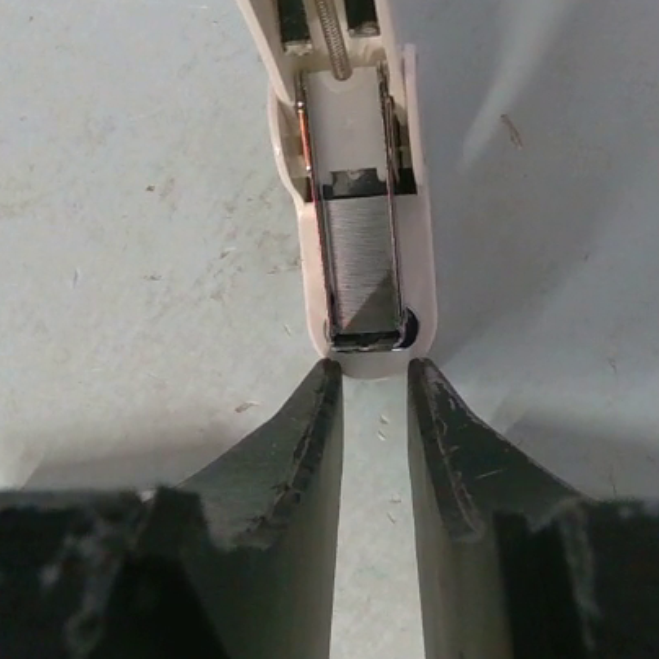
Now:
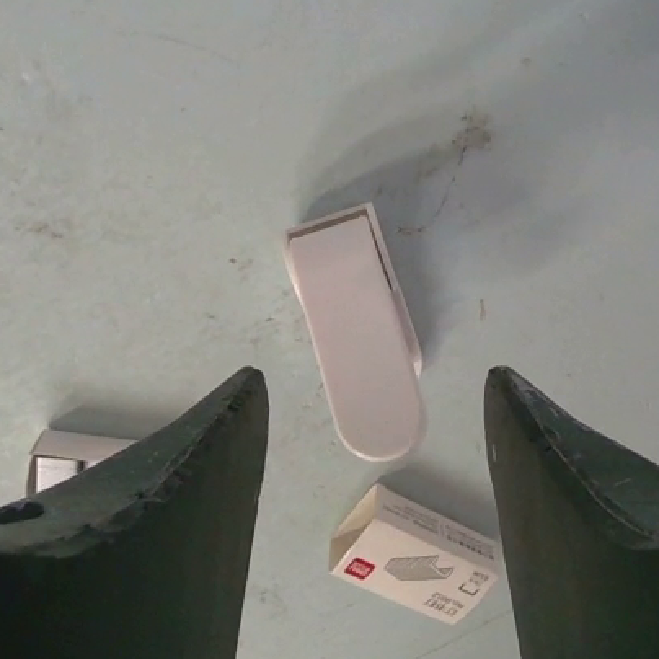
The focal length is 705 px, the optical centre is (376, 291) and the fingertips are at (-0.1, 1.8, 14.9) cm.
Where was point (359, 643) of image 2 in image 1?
out of view
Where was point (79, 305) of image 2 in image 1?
out of view
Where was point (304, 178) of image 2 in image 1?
[195, 42]
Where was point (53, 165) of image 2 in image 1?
out of view
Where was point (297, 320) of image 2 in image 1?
[261, 242]
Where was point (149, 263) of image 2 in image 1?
[56, 230]
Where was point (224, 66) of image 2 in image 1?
out of view
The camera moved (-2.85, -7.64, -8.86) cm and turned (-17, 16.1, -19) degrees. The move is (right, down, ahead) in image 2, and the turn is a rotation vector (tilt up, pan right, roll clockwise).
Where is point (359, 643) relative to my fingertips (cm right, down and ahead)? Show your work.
In image 1: out of view, so can't triangulate
Depth ≈ 27.8 cm
Right of the camera = (x - centre x) × depth / focal length = (359 - 376) × 27.8 / 705 = -0.7 cm
Down from the camera = (y - centre y) × depth / focal length = (643 - 291) × 27.8 / 705 = 13.9 cm
From the fingertips = (right, down, depth) - fingertips = (-0.7, 13.9, 27.8) - (-0.1, 1.8, 14.9) = (-0.6, 12.1, 12.9) cm
Between the fingers? no
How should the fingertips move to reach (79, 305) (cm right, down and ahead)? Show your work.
In image 1: out of view, so can't triangulate
Depth ≈ 21.2 cm
Right of the camera = (x - centre x) × depth / focal length = (79 - 376) × 21.2 / 705 = -8.9 cm
Down from the camera = (y - centre y) × depth / focal length = (305 - 291) × 21.2 / 705 = 0.4 cm
From the fingertips = (right, down, depth) - fingertips = (-8.9, 0.4, 21.2) - (-0.1, 1.8, 14.9) = (-8.8, -1.4, 6.3) cm
Between the fingers? no
